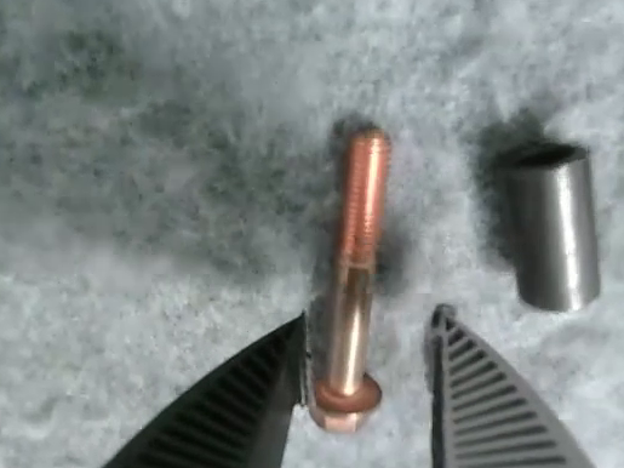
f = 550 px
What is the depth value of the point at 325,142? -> That's 12.2 cm.
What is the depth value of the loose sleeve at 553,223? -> That's 11.1 cm.
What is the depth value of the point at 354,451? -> That's 15.4 cm.
